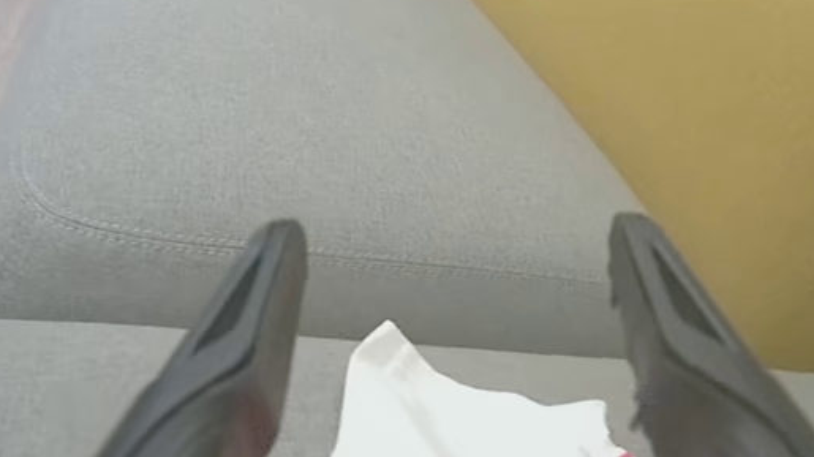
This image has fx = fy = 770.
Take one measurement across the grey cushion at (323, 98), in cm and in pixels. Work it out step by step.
Actual size ≈ 52.8 cm
Opposite edges: (11, 79), (568, 114)
Size in pixels = √((568 − 11)² + (114 − 79)²) = 558 px
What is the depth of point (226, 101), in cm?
58.0
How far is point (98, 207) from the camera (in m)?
0.469
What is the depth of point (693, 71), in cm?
77.6
